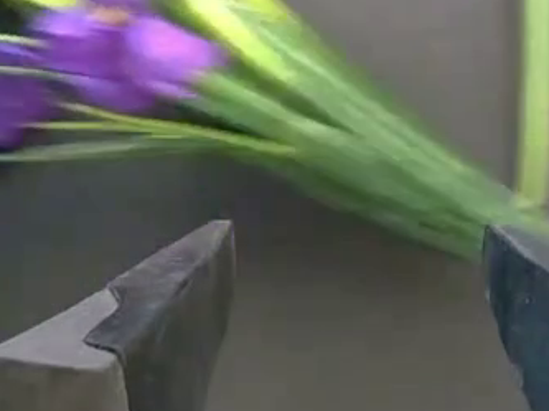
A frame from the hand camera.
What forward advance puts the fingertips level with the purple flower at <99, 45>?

about 0.019 m

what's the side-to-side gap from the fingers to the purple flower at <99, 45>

left by 0.057 m

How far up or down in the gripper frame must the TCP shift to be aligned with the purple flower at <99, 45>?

up by 0.039 m

